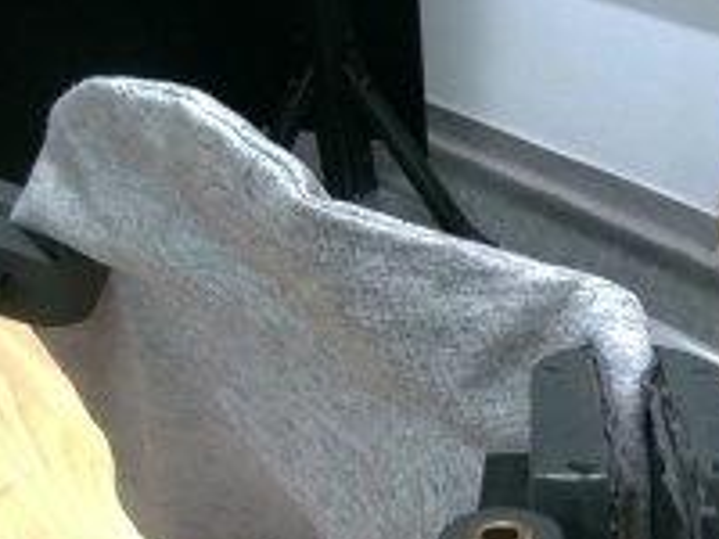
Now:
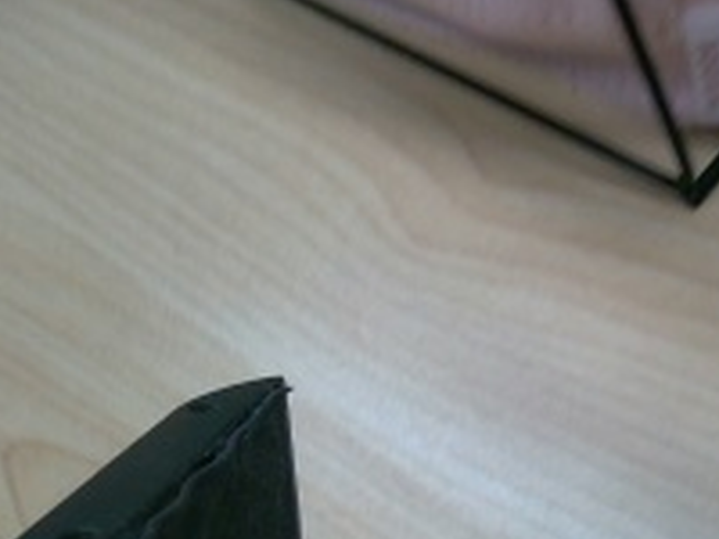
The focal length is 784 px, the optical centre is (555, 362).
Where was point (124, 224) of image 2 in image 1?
out of view
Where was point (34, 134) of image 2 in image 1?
out of view
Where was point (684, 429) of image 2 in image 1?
out of view
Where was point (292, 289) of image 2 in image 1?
out of view
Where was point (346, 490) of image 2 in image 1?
out of view
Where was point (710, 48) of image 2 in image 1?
out of view
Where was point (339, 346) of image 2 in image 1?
out of view
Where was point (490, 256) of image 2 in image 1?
out of view
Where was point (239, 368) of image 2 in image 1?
out of view
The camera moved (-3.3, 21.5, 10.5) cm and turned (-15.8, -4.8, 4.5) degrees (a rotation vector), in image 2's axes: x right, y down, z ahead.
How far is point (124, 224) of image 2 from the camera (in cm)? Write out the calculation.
Match in image 1: out of view, so can't triangulate
Estimated depth: about 20.4 cm
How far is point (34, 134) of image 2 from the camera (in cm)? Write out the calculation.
Match in image 1: out of view, so can't triangulate
Estimated depth: about 22.5 cm
